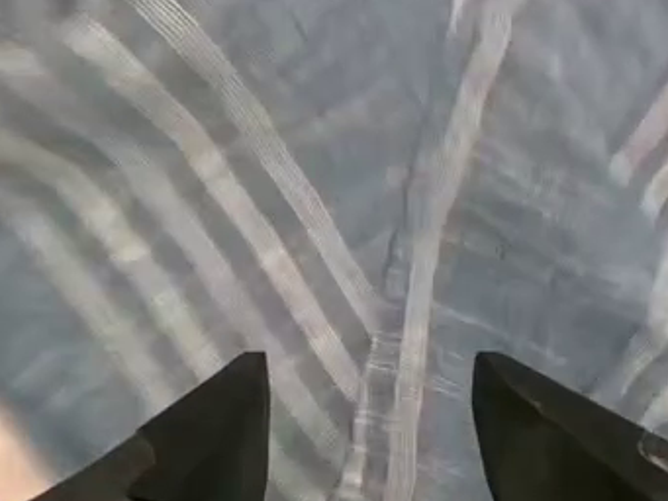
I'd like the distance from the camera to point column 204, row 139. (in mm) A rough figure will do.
Roughly 193mm.

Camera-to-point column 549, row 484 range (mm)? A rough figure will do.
Roughly 78mm from the viewpoint.

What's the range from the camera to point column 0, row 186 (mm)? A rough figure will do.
About 175mm.

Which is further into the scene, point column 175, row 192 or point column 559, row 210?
point column 559, row 210

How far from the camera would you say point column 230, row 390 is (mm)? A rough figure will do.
It's 87mm away.

